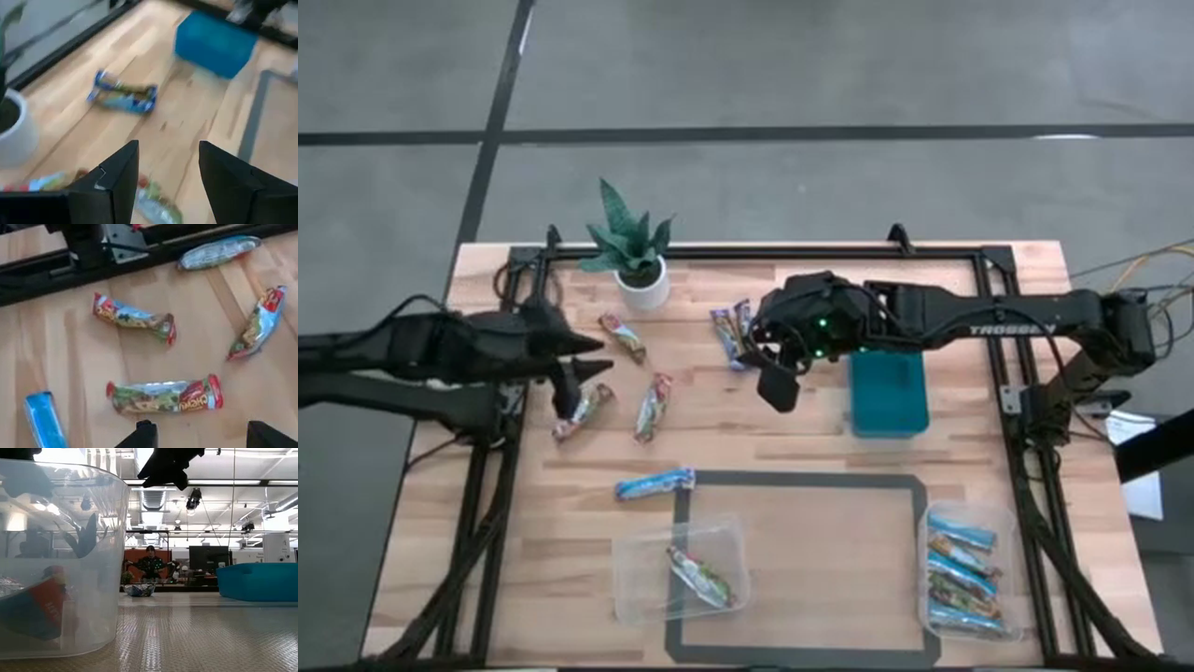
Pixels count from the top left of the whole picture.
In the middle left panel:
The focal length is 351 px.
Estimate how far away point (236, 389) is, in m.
0.401
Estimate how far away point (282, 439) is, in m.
0.090
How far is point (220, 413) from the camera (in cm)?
38.7
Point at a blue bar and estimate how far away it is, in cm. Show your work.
Location: (50, 438)
Edge pixels: (37, 445), (65, 439)
Apparent span = sqrt((65 - 37)^2 + (445 - 439)^2) = 29 px
Physical span ≈ 2.9 cm
Distance from the camera = focal length * physical span / apparent span = 351 * 2.9 / 29 = 35.1 cm
